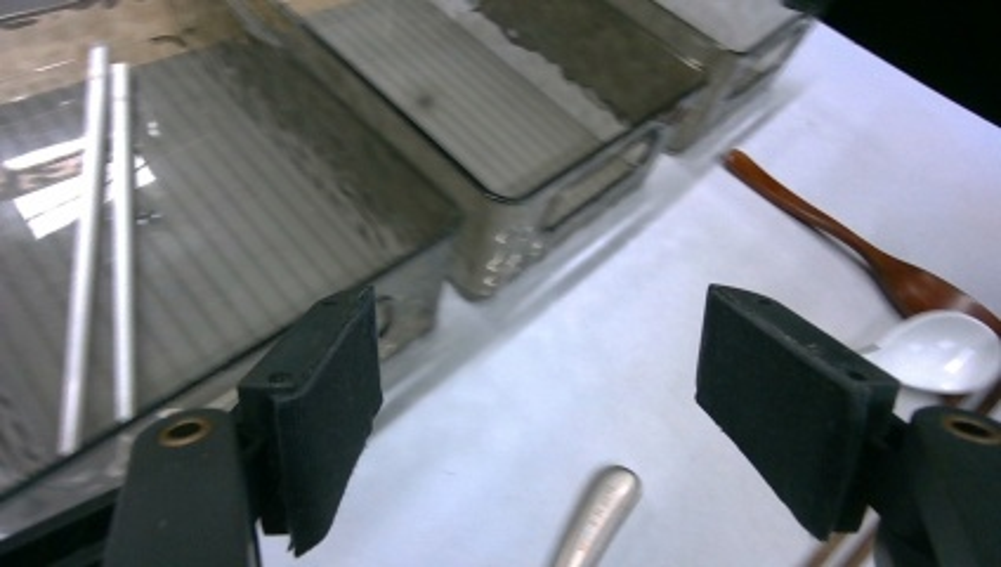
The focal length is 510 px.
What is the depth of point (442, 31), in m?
0.362
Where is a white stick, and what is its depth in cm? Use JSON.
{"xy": [95, 121], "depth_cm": 25.7}
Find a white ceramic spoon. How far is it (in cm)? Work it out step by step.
Position in the image: (936, 350)
Opposite edges: (931, 313), (931, 390)
Size in the image = 390 − 313 = 77 px
Real size ≈ 4.2 cm
Depth = focal length × real size ÷ size in the image = 510 × 4.2 ÷ 77 = 27.8 cm
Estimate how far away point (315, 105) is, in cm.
23.1
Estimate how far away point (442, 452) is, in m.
0.211
